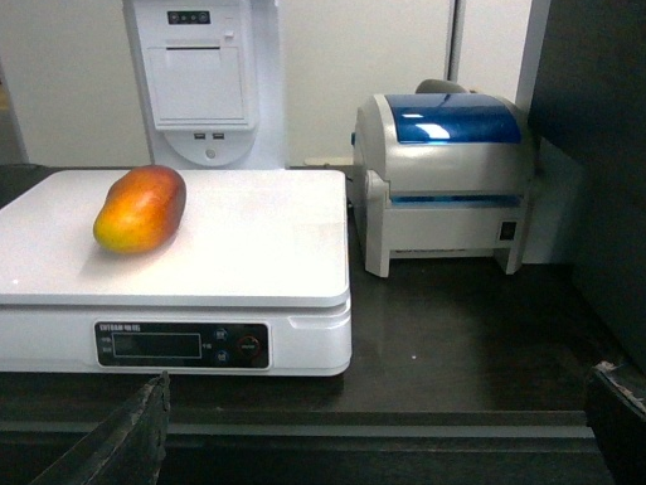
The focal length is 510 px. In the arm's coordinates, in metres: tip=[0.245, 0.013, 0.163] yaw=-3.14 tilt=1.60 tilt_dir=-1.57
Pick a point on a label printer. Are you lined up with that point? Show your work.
Label printer: pixel (447, 178)
Where the gripper would land if it went straight down: below the image
Gap right in the image ≈ 0.108 m
Gap up in the image ≈ 0.417 m
Image right, in the arm's axes = (cos(yaw), sin(yaw)) = (cos(-3.14), sin(-3.14)) = (-1.000, -0.002)
Image up, in the arm's axes = (-sin(yaw), cos(yaw)) = (0.002, -1.000)
Move = gap right × image right + gap up × image up = 0.108 × (-1.000, -0.002) + 0.417 × (0.002, -1.000) = (-0.107, -0.417) m
Target = tip + move = (0.245, 0.013) + (-0.107, -0.417) = (0.138, -0.404) m
Distance to move = √((-0.107)² + (-0.417)²) = 0.431 m
Lined up (within 0.02 m)? 0.431 ≥ 0.02, so no
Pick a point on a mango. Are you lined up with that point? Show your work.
Mango: pixel (140, 209)
Where the gripper would land if it went straight down: below the image
Gap right in the image ≈ -0.160 m
Gap up in the image ≈ 0.299 m
Image right, in the arm's axes = (cos(yaw), sin(yaw)) = (cos(-3.14), sin(-3.14)) = (-1.000, -0.002)
Image up, in the arm's axes = (-sin(yaw), cos(yaw)) = (0.002, -1.000)
Move = gap right × image right + gap up × image up = -0.160 × (-1.000, -0.002) + 0.299 × (0.002, -1.000) = (0.161, -0.299) m
Target = tip + move = (0.245, 0.013) + (0.161, -0.299) = (0.406, -0.286) m
Distance to move = √(0.161² + (-0.299)²) = 0.340 m
Lined up (within 0.02 m)? 0.340 ≥ 0.02, so no
